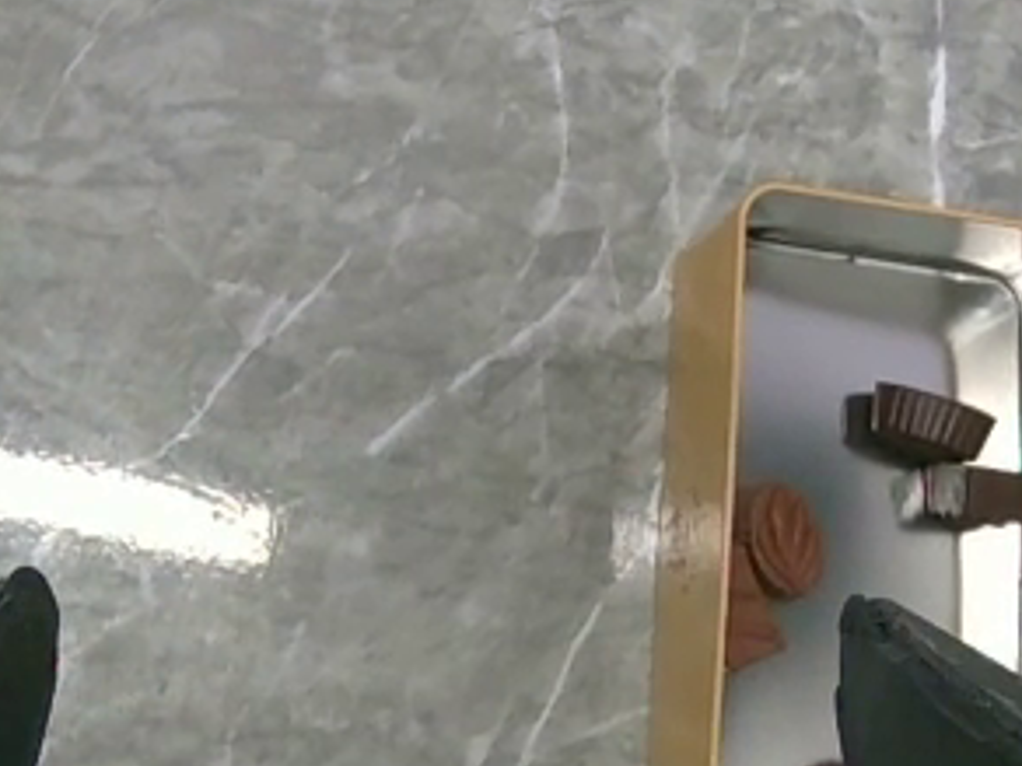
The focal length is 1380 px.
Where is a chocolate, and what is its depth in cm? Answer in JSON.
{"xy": [901, 421], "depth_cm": 39.2}
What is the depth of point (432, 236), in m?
0.397
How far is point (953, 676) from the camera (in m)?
0.115
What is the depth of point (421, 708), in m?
0.377
